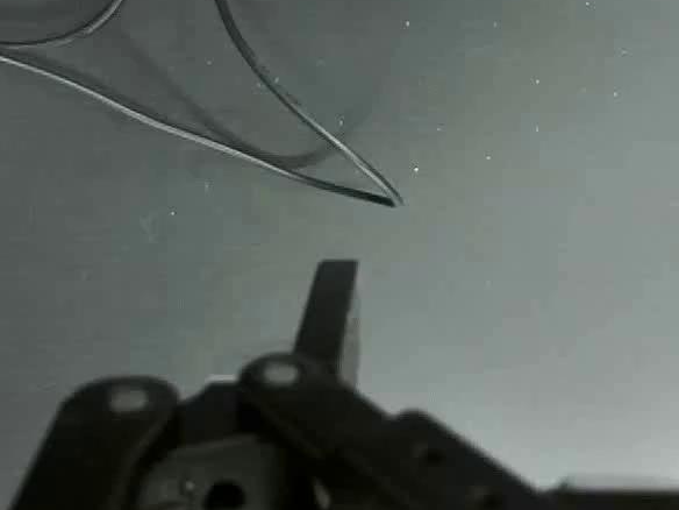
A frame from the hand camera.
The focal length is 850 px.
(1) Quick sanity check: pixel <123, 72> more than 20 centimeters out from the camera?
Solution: yes
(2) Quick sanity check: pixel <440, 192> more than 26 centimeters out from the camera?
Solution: yes
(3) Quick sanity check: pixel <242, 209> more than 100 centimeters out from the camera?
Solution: no
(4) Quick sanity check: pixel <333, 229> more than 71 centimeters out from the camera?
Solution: no
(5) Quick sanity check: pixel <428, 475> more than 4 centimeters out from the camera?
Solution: yes
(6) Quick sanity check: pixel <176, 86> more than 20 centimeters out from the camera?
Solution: yes
